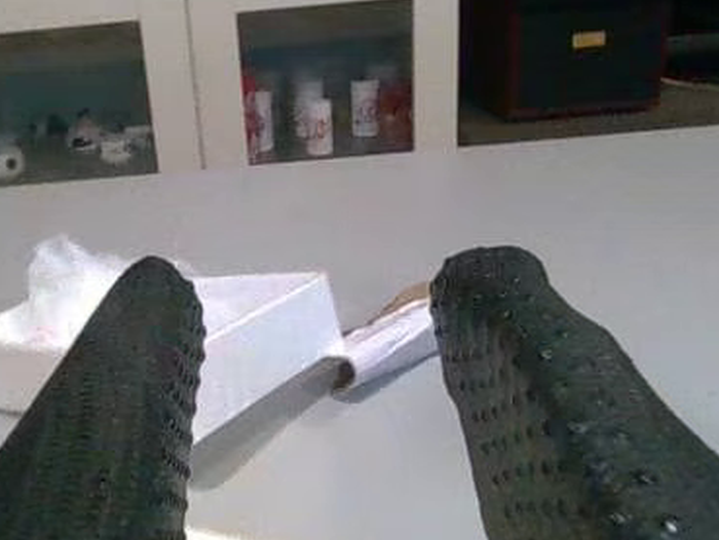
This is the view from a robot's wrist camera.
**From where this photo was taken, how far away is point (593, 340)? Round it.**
~8cm

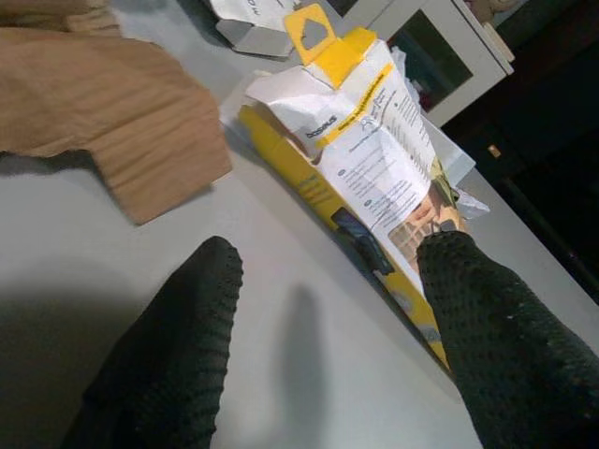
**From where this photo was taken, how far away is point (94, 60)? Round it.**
~10cm

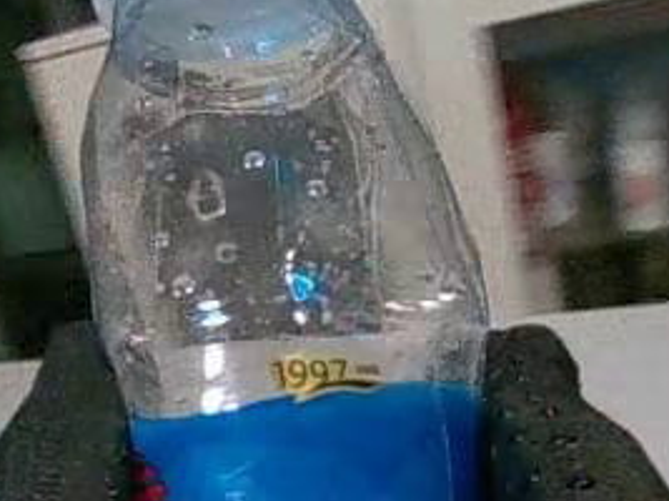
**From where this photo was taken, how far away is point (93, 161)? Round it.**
~10cm

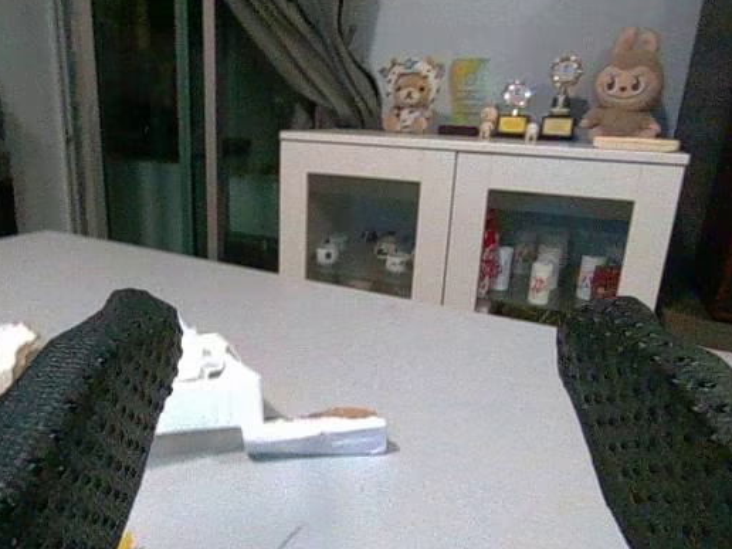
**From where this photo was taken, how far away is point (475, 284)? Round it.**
~108cm

